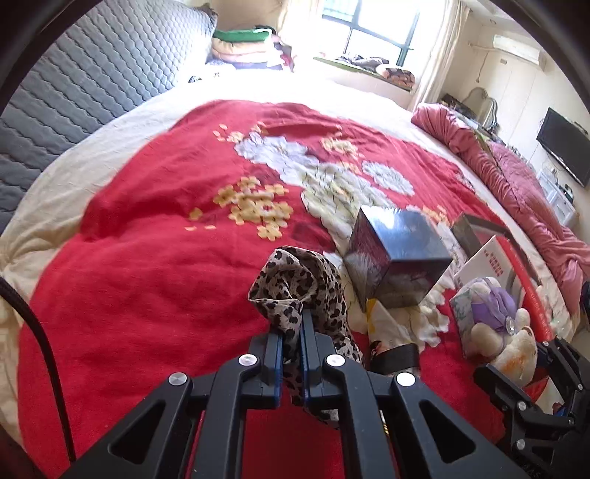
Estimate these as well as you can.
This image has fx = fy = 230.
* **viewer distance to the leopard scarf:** 11.8 centimetres
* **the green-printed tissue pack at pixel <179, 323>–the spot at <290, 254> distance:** no green-printed tissue pack visible
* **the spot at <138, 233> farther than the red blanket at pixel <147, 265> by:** 3.1 centimetres
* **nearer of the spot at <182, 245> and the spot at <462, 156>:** the spot at <182, 245>
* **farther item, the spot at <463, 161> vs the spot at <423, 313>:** the spot at <463, 161>
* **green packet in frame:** no
